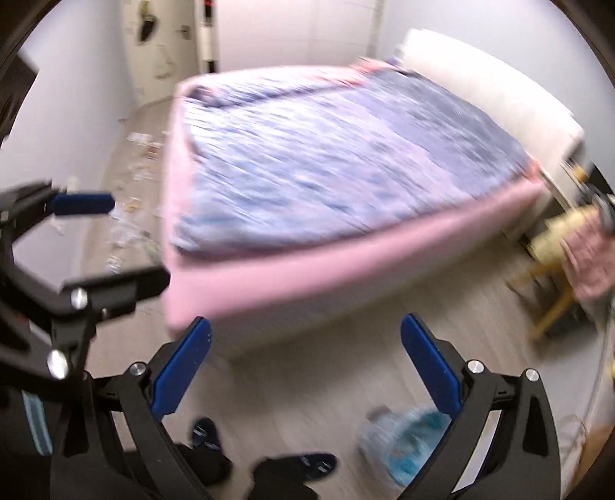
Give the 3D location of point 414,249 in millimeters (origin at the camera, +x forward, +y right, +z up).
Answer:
(505, 255, 7)

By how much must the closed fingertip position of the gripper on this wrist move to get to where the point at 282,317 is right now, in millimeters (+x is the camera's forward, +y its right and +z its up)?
(306, -48, -87)

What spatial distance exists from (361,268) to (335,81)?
119.1 cm

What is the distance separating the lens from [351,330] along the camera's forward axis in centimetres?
85.3

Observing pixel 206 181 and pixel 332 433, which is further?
pixel 332 433

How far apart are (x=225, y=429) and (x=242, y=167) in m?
0.869

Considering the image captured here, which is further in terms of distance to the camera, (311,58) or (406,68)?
(311,58)

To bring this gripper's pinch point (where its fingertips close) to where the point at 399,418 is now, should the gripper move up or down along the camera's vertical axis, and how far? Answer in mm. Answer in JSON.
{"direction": "down", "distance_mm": 430}

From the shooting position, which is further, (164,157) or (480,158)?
(164,157)

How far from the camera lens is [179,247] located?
405 mm

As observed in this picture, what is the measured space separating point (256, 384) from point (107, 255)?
3.355 feet

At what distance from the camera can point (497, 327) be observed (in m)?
0.859

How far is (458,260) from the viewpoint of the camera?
42.00 inches

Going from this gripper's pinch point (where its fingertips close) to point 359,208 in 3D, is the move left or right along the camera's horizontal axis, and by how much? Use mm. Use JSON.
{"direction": "right", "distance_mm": 125}

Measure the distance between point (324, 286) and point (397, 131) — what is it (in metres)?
0.773

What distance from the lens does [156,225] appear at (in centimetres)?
103.1

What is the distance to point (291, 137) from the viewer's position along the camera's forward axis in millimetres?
691

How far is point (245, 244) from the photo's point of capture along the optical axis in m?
0.416

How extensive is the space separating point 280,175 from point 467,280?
42.14 inches

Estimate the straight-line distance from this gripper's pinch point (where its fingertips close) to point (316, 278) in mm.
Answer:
297

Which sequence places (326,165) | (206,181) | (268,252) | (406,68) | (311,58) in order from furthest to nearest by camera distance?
(311,58)
(406,68)
(326,165)
(206,181)
(268,252)

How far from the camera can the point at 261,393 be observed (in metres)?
0.703

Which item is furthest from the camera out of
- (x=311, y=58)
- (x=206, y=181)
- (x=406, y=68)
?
(x=311, y=58)

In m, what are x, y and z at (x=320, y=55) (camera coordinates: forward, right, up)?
(1.834, 0.150, 2.133)

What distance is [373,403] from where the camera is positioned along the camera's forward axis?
70.0cm

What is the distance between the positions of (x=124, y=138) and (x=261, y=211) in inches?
91.26

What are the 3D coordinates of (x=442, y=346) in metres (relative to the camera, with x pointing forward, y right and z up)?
(0.077, 0.056, -0.038)
